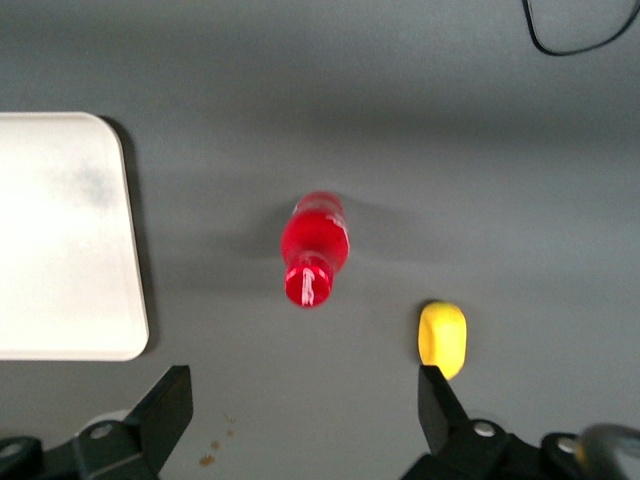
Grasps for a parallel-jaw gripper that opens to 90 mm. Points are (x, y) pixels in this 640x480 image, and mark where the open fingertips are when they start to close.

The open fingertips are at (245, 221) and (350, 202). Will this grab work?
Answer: No

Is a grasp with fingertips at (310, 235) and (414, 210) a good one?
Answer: No

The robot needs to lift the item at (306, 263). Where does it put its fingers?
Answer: [[273, 252], [351, 263]]

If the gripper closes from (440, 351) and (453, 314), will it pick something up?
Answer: No

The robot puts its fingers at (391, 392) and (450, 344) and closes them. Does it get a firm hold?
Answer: No

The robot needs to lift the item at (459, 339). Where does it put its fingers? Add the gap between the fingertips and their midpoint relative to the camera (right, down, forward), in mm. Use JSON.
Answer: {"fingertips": [[410, 333], [467, 333]], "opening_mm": 62, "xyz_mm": [121, 99, 409]}

